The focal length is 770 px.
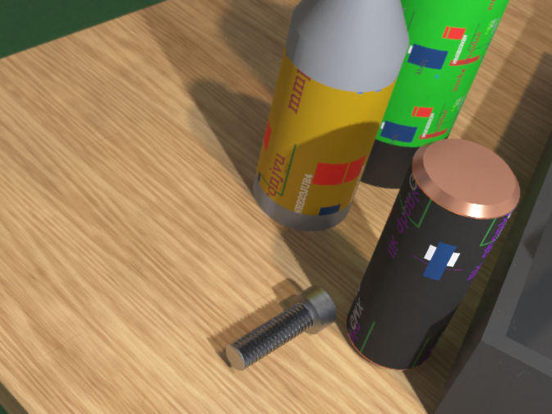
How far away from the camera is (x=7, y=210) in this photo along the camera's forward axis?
46.7 centimetres

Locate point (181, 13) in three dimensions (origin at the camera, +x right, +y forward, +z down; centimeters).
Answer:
(-7.8, 64.9, -16.1)

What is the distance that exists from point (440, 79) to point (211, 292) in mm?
191

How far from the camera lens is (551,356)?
0.461 m

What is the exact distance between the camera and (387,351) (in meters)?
0.421

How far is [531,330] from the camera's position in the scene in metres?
0.472

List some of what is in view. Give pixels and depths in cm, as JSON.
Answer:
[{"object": "can", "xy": [430, 250], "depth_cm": 36.4}, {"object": "bolt", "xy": [284, 327], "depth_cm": 42.0}]

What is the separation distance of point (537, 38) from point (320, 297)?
0.433m

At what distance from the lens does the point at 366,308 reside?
0.417 meters

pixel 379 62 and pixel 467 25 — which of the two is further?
pixel 467 25

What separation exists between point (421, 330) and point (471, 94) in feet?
0.992

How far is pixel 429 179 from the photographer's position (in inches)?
13.80

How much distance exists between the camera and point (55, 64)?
0.571 m

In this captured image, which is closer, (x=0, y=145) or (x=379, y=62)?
(x=379, y=62)

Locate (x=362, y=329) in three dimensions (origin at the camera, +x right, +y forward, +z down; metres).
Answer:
(0.048, 0.426, 0.068)

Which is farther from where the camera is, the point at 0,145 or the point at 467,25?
the point at 0,145

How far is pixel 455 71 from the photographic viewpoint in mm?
475

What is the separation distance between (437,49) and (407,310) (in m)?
0.164
